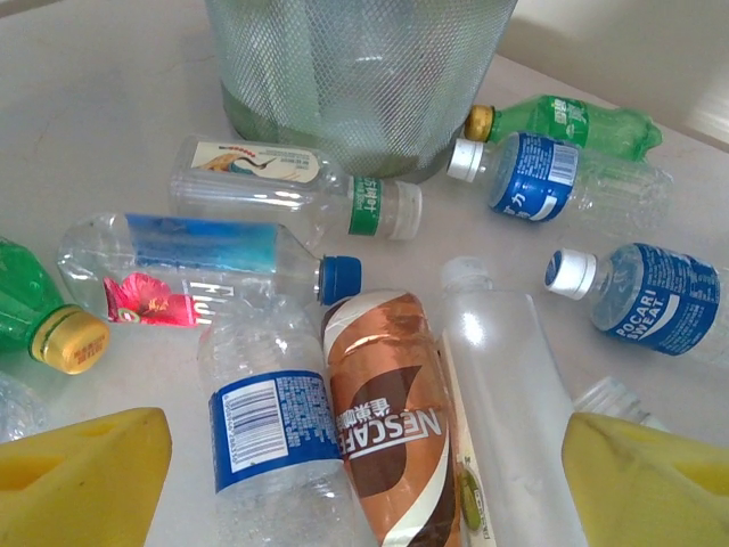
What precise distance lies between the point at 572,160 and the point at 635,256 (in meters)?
0.087

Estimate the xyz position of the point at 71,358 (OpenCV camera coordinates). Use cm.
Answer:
(-14.3, 4.2, 21.7)

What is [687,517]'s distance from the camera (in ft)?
0.199

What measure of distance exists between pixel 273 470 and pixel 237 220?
0.155 metres

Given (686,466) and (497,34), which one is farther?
(497,34)

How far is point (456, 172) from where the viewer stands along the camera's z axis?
13.69 inches

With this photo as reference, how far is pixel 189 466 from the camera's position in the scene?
225mm

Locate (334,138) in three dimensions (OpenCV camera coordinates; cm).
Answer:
(-2.0, -9.4, 31.3)

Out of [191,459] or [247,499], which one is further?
[191,459]

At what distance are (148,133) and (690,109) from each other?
22.01 inches

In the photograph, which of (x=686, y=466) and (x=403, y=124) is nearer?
(x=686, y=466)

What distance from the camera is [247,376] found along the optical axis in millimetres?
199

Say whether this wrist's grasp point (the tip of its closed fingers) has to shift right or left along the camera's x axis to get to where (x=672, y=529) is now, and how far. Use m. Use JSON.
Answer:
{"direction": "right", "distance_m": 0.043}

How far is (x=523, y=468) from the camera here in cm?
19.2

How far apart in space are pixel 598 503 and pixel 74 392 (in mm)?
255

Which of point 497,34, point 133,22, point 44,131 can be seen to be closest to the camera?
point 497,34

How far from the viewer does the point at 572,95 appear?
20.00 inches

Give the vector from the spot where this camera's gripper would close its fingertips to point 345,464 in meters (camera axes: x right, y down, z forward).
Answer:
(-0.009, 0.053, 0.109)

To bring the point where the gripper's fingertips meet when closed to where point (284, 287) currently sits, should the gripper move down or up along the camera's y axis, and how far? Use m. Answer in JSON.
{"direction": "up", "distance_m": 0.026}

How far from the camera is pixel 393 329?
0.216 metres

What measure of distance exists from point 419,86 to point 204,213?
158mm

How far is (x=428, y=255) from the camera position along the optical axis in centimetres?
33.1

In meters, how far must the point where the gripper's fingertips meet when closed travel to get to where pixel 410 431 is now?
0.107

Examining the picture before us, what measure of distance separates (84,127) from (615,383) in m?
0.430

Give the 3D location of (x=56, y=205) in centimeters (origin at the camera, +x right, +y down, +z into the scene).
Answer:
(-21.8, -4.8, 31.6)

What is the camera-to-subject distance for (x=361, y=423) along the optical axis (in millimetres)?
198

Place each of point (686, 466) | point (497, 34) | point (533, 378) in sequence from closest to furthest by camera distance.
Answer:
point (686, 466) < point (533, 378) < point (497, 34)
